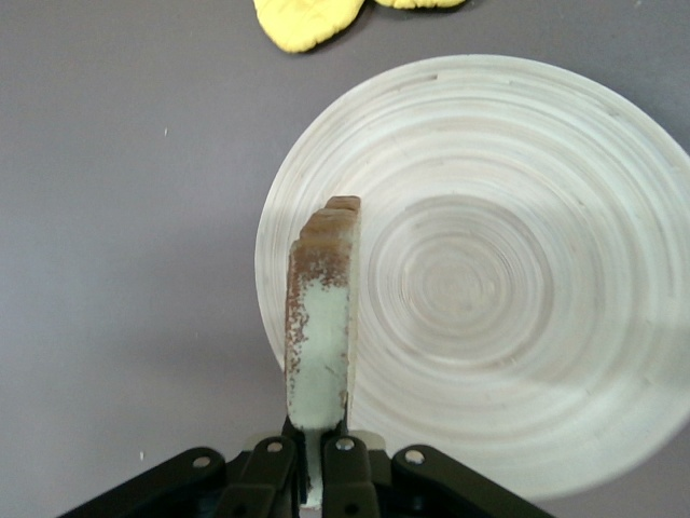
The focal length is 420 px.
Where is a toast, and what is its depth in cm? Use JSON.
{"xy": [321, 313], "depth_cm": 11.4}
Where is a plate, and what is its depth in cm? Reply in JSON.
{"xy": [539, 270], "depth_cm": 27.8}
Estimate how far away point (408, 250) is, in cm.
31.5
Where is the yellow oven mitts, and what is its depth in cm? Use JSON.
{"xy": [307, 19], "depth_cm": 30.4}
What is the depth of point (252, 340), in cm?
39.0
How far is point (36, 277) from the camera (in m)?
0.504
